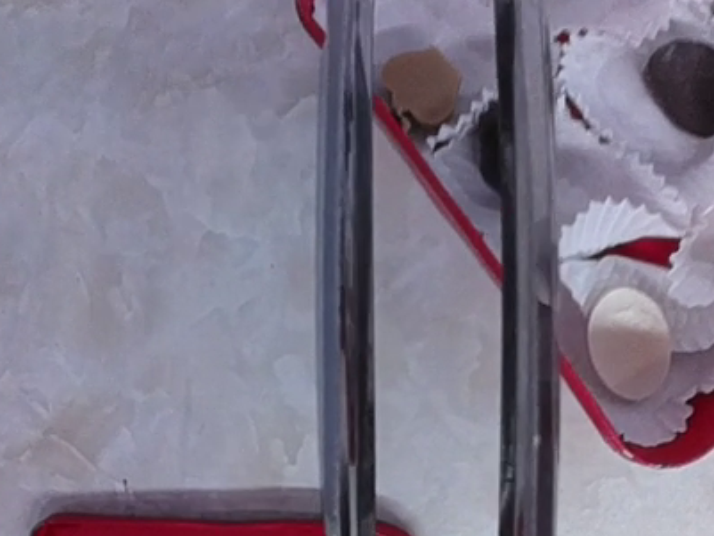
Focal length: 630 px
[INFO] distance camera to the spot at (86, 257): 24.3cm
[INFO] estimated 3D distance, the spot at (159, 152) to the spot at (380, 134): 8.6cm
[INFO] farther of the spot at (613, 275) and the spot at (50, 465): the spot at (50, 465)
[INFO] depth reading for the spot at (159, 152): 23.5cm
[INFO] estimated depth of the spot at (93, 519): 24.5cm
